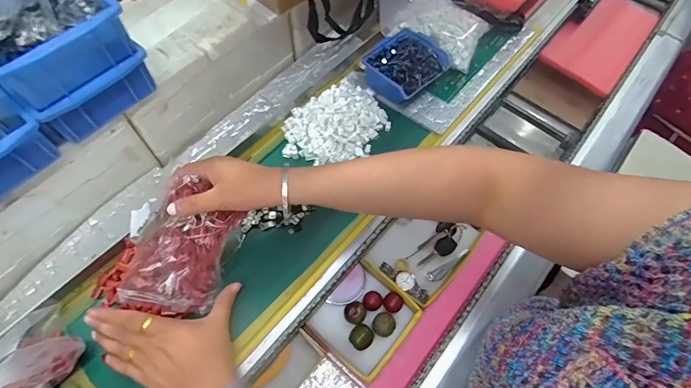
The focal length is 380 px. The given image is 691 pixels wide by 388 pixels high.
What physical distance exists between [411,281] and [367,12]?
47.6cm

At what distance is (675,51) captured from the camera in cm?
68.6

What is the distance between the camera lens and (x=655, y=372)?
0.21 meters

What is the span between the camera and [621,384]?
198 mm

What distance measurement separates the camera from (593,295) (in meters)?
0.29

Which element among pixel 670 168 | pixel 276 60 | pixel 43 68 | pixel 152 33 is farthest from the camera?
pixel 670 168

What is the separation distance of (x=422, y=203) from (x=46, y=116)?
1.293 feet

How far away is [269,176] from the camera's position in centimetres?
37.8

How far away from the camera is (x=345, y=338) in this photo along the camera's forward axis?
485 mm

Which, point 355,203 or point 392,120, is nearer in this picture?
point 355,203

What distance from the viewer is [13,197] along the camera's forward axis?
0.42 m

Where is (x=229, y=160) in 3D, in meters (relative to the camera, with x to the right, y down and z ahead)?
(-0.120, -0.034, 0.393)

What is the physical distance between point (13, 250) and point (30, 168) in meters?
0.13

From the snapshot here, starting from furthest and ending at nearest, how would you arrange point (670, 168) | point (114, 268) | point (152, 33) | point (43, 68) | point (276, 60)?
point (670, 168), point (276, 60), point (152, 33), point (114, 268), point (43, 68)

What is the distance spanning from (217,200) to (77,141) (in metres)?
0.21

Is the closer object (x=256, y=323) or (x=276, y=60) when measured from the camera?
(x=256, y=323)

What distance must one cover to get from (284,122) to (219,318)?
0.28 metres

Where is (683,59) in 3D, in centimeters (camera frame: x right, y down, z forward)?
(90.3, -36.0, 100.7)

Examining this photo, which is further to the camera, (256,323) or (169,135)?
(169,135)

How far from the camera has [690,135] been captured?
94.2cm

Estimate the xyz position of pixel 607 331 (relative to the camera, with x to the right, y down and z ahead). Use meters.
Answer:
(0.159, 0.084, 0.229)

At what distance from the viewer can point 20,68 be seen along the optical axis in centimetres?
34.8

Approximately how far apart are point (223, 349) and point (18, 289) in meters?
0.31
